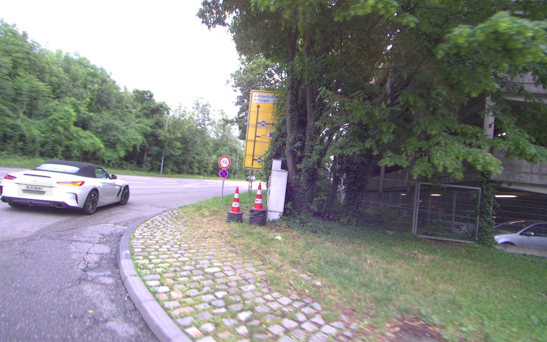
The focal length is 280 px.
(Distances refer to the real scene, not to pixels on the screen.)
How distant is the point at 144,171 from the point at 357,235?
34.3 metres

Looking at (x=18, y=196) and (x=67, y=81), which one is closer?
(x=18, y=196)

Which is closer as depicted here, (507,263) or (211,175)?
(507,263)

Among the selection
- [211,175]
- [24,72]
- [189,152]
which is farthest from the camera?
[211,175]

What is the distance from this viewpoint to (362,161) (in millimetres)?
9540

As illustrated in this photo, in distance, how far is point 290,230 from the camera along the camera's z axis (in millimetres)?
8075

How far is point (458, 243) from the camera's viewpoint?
9285mm

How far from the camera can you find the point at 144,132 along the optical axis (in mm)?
38302

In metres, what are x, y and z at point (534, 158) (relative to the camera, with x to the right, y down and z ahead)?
(4.94, -0.37, 5.35)

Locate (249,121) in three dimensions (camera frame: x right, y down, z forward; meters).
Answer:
(-1.78, -3.97, 20.27)

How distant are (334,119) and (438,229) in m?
6.54

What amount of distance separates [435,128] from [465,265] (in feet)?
10.5

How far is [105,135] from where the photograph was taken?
30978mm

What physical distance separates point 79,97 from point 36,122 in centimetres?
876

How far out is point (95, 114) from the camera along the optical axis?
3559 cm

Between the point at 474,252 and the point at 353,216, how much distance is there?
11.4 feet

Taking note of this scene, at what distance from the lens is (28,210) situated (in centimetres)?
713

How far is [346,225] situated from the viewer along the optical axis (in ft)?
31.2

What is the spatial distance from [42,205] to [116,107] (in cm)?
3656

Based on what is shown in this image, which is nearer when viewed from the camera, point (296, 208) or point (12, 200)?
point (12, 200)

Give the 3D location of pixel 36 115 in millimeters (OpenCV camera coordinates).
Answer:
(-21073, -5370, 24916)

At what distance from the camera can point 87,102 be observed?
33.1 meters

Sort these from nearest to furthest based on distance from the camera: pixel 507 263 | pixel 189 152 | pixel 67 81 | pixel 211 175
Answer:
1. pixel 507 263
2. pixel 67 81
3. pixel 189 152
4. pixel 211 175
